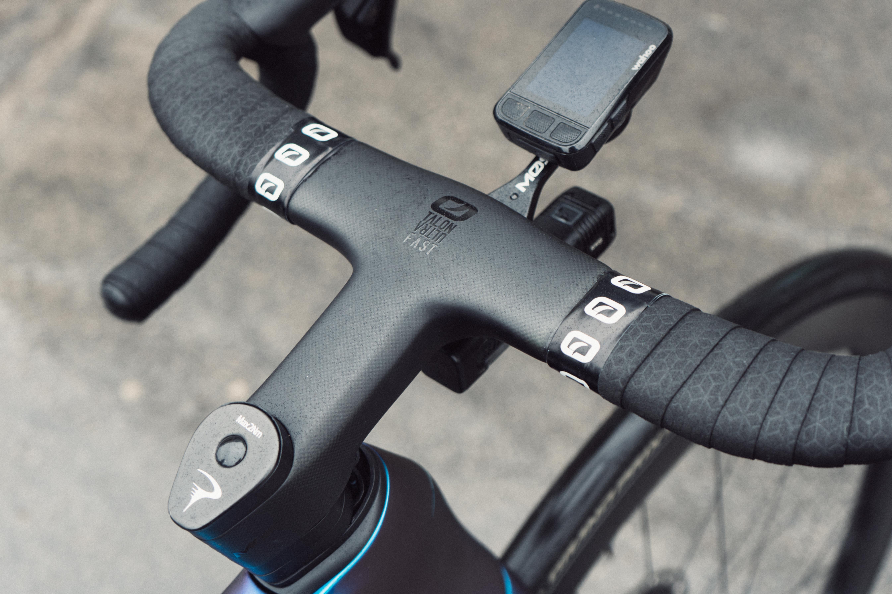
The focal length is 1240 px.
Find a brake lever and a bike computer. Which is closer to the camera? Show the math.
Brake lever: at (374, 9), depth: about 62.4 cm
Bike computer: at (584, 83), depth: about 50.1 cm
Depths: 50.1 < 62.4
Closer: bike computer
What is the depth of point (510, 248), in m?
0.453
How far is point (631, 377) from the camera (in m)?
0.430
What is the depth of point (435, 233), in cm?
45.6
